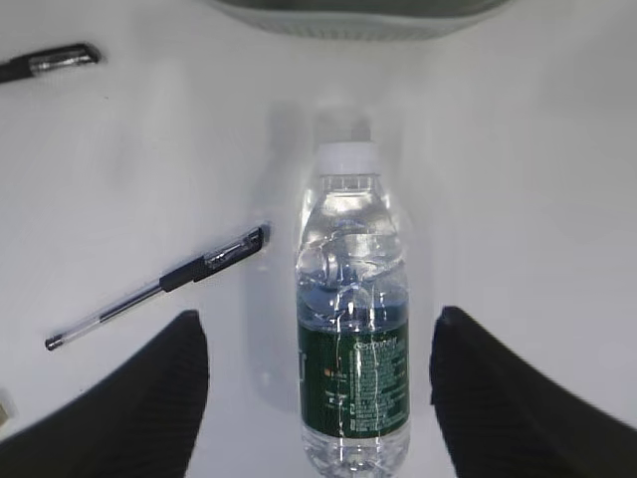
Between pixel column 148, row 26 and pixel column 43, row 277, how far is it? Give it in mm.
The distance is about 163 mm.
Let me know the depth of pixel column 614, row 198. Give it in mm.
I'd say 280 mm.
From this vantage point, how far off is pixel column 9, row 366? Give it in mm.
309 mm from the camera.
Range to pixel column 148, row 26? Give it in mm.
Around 278 mm.
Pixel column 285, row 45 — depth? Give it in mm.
The depth is 277 mm.
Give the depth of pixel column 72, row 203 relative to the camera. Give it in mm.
It's 293 mm away.
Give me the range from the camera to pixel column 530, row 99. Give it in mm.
I'd say 275 mm.
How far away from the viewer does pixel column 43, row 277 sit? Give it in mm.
Maybe 300 mm.
